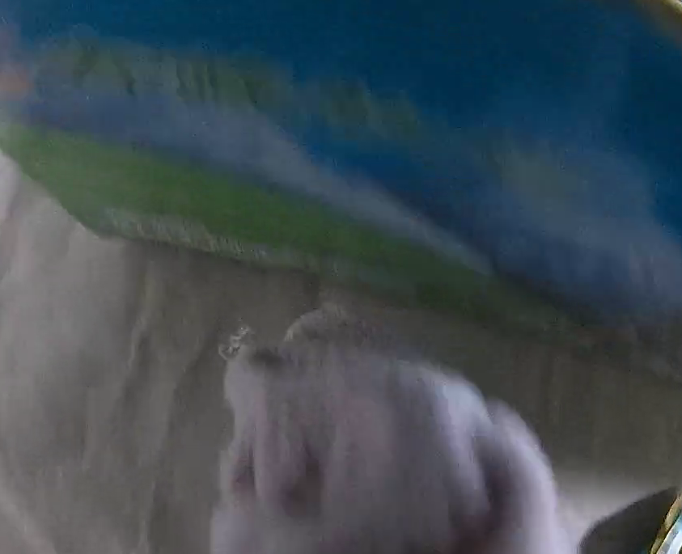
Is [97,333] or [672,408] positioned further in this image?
[672,408]

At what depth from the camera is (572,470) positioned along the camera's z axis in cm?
11.4

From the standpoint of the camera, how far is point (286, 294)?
0.114 metres

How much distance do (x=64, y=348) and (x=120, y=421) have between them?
0.071ft

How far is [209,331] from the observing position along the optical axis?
0.106m

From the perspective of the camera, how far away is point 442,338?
0.384 ft

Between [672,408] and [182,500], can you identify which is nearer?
[182,500]

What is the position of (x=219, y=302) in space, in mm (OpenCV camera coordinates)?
(-27, 5, 108)

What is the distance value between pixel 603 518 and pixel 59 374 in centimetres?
14.6

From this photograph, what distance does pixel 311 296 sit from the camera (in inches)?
4.53

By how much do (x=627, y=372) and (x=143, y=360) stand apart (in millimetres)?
128

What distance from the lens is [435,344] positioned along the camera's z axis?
4.59 inches

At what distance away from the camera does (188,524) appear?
95mm

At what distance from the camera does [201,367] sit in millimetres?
105

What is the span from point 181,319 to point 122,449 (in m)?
0.032

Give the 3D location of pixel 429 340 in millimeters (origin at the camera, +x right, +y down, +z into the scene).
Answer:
(21, 15, 117)
